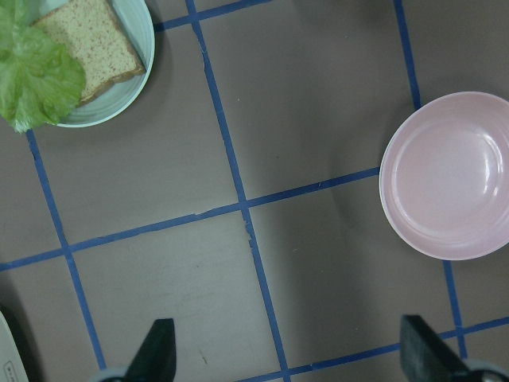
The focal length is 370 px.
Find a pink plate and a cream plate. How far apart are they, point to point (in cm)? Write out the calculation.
Pink plate: pixel (444, 179), depth: about 48.2 cm
Cream plate: pixel (108, 105), depth: about 44.9 cm
Gap in the image plane: about 43.6 cm
Depth gap = 48.2 - 44.9 = 3.3 cm
Total distance = sqrt(gap in the image plane^2 + depth gap^2) = sqrt(43.6^2 + 3.3^2) = 43.7 cm
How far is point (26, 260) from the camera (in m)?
0.485
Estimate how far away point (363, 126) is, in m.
0.476
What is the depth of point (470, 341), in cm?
51.1
